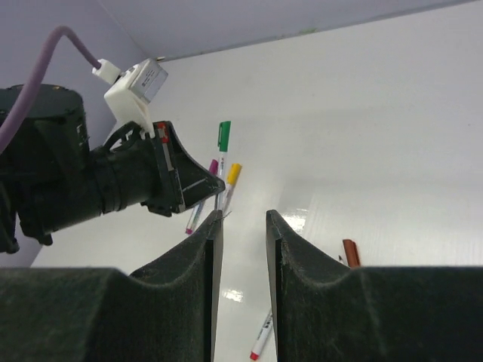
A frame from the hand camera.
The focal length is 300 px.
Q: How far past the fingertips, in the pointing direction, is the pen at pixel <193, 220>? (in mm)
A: 182 mm.
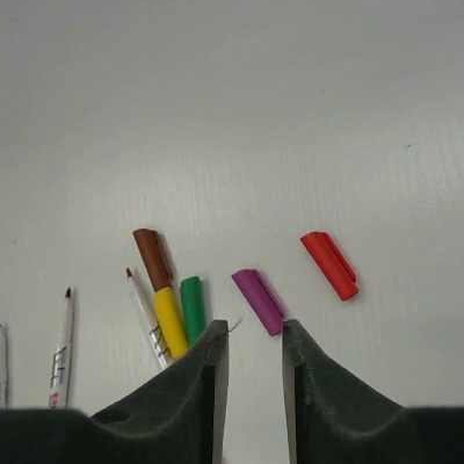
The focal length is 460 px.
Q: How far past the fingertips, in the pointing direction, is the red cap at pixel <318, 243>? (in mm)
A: 90 mm.
